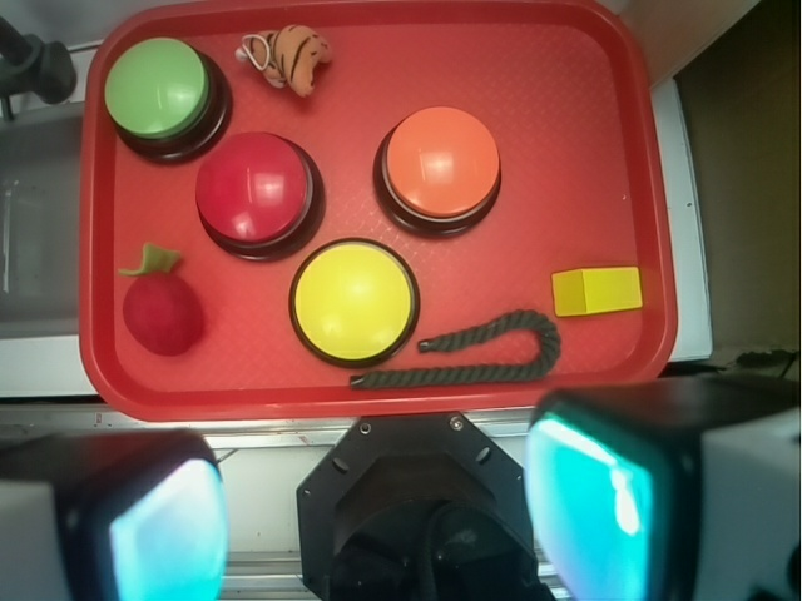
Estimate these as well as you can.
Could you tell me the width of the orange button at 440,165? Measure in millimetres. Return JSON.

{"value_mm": 76}

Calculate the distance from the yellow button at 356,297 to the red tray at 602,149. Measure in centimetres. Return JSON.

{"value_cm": 22.1}

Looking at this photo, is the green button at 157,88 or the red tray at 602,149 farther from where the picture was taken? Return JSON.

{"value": "red tray"}

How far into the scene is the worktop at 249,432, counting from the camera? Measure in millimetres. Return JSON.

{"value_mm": 290}

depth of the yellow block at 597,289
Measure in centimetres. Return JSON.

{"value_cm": 28.0}

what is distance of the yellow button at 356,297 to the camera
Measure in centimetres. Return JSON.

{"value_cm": 25.5}

